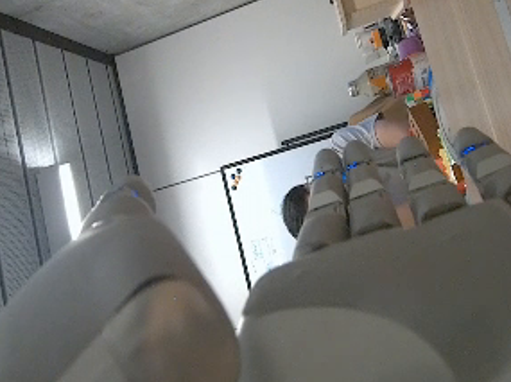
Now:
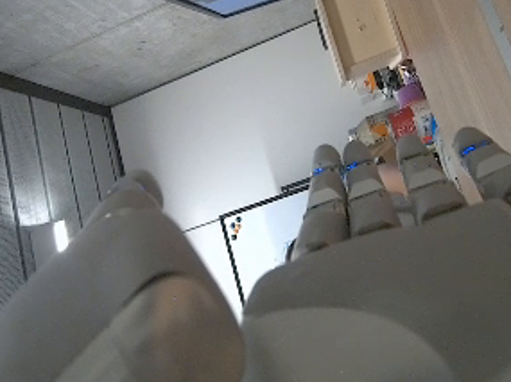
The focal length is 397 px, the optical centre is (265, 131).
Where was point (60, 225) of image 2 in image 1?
[65, 168]
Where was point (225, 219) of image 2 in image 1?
[225, 170]
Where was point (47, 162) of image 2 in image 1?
[52, 108]
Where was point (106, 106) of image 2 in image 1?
[110, 55]
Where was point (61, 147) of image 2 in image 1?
[66, 94]
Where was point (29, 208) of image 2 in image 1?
[35, 152]
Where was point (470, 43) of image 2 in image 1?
out of view
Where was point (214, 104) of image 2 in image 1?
[218, 57]
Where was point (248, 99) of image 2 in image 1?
[252, 53]
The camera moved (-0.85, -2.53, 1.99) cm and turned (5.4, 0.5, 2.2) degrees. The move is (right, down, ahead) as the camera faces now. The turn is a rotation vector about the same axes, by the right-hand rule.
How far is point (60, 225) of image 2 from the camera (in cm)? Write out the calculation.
In image 1: (65, 168)
Lens distortion: small, but non-square pixels can throw off triangulation
Depth by eye ≈ 179.8 cm
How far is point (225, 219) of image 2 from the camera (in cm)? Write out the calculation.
In image 1: (225, 170)
Lens distortion: small, but non-square pixels can throw off triangulation
Depth by eye ≈ 213.0 cm
